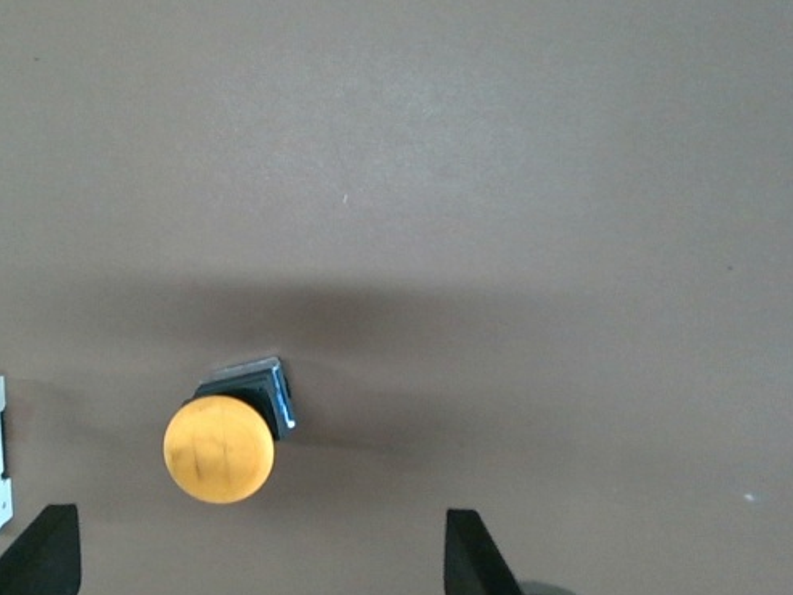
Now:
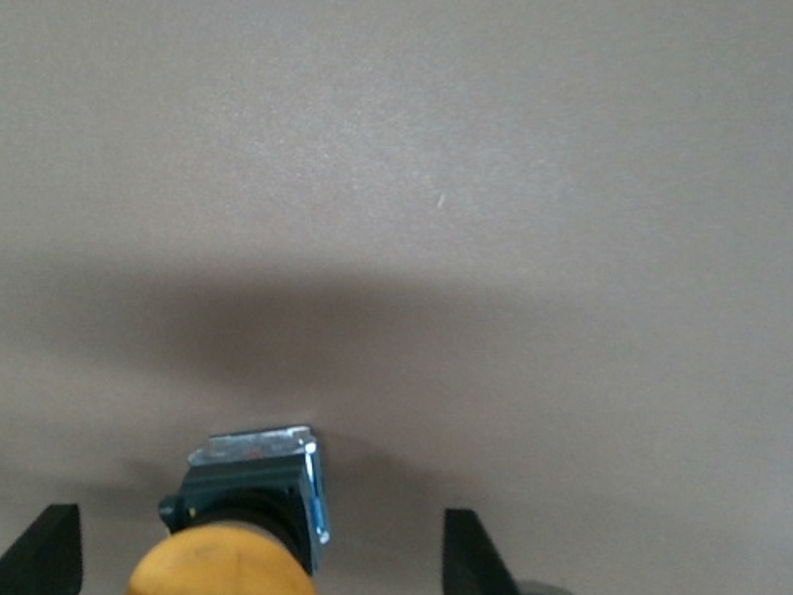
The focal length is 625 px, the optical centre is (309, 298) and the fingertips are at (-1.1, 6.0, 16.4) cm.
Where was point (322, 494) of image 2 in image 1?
[287, 397]
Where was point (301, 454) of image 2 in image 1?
[268, 369]
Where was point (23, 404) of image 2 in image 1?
[91, 366]
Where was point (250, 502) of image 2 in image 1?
[234, 394]
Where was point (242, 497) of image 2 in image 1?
[229, 392]
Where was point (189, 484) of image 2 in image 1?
[198, 391]
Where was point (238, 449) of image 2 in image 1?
[230, 372]
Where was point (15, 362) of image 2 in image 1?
[83, 339]
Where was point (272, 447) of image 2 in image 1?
[251, 368]
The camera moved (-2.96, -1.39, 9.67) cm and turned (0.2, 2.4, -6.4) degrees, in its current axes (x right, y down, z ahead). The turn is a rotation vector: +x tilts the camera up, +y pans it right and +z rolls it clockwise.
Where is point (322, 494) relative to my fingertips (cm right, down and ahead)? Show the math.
In image 1: (287, 397)
Lens distortion: small
Without the rotation = (287, 397) rotated by (-0.2, -2.4, 6.4) degrees = (250, 395)
Disparity in y = 395 - 494 = -99 px
Pixels from centre = 395 - 298 = 97 px
Depth = (focal length × move down - pixels from centre × move ahead) / disparity = (625 × (-1.39) - 97 × 9.67) / (-99) = (-868.75 - 937.99) / (-99) = -1806.74 / (-99) = 18.2 cm
Right of the camera = (x - centre x) × depth / focal length = (322 - 309) × 18.2 / 625 = 0.4 cm
Down from the camera = (y - centre y) × depth / focal length = (494 - 298) × 18.2 / 625 = 5.7 cm
From the fingertips = (right, down, depth) - fingertips = (0.4, 5.7, 18.2) - (-1.1, 6.0, 16.4) = (1.5, -0.3, 1.8) cm
Is that point where the fingertips would close? no
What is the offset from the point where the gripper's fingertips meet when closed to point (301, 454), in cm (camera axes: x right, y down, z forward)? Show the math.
In image 1: (268, 369)
Lens distortion: small
Without the rotation = (268, 369) rotated by (-0.2, -2.4, 6.4) degrees = (234, 365)
Disparity in y = 365 - 454 = -89 px
Pixels from centre = 365 - 298 = 67 px
Depth = (focal length × move down - pixels from centre × move ahead) / disparity = (625 × (-1.39) - 67 × 9.67) / (-89) = (-868.75 - 647.89) / (-89) = -1516.64 / (-89) = 17.0 cm
Right of the camera = (x - centre x) × depth / focal length = (301 - 309) × 17.0 / 625 = -0.2 cm
Down from the camera = (y - centre y) × depth / focal length = (454 - 298) × 17.0 / 625 = 4.2 cm
From the fingertips = (right, down, depth) - fingertips = (-0.2, 4.2, 17.0) - (-1.1, 6.0, 16.4) = (0.9, -1.8, 0.6) cm
Is that point where the fingertips would close? maybe
